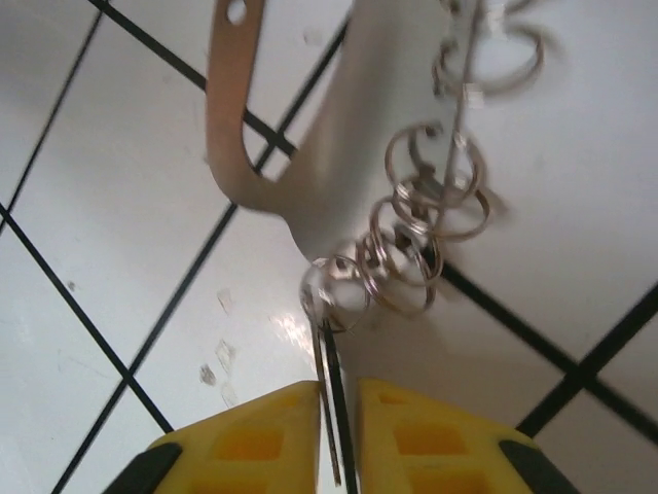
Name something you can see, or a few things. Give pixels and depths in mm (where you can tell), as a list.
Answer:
- keyring (350,124)
- white tiled desk (103,309): 152 mm
- thin grey metal key (328,355): 110 mm

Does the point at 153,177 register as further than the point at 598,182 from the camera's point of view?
Yes

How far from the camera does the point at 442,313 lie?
0.332ft

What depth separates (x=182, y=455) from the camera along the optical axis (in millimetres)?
61

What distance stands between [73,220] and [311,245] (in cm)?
10.7

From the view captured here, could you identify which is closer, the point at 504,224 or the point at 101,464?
the point at 504,224

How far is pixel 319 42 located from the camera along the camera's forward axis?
11.7 cm

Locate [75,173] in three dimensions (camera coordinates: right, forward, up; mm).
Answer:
(-101, 161, 31)

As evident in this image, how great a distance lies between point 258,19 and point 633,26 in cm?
9.9

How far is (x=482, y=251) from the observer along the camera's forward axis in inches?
3.84

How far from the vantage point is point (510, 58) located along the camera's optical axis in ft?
0.315

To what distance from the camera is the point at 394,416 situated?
0.235 ft

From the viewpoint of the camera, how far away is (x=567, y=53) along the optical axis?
0.299 feet

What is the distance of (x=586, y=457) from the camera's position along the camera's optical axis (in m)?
0.088

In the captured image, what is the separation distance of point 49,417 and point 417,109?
0.181m

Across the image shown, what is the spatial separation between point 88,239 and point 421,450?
0.144m

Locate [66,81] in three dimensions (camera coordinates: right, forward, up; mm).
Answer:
(-107, 165, 69)

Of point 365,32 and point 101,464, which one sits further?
point 101,464
